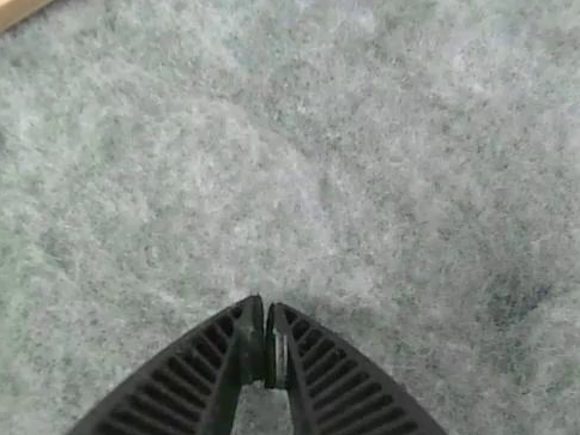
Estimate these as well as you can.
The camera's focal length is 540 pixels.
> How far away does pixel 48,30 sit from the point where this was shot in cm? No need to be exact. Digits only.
14
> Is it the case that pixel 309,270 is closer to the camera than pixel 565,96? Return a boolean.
True
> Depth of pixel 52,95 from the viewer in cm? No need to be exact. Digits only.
13
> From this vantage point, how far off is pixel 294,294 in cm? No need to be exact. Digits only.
14
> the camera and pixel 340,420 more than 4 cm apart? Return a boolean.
True
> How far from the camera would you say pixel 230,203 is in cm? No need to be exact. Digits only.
14
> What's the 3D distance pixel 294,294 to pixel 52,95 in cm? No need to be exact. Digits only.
8
